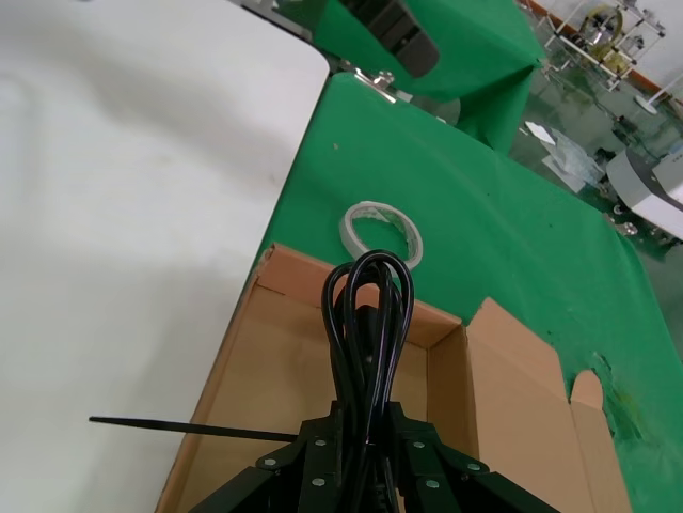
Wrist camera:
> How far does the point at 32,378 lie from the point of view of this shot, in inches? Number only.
9.6
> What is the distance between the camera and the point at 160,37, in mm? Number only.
488
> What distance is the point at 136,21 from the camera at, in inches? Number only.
19.1
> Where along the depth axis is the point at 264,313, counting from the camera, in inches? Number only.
13.3
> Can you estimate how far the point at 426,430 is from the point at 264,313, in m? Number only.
0.229
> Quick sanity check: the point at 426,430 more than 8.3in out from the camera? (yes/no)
No.
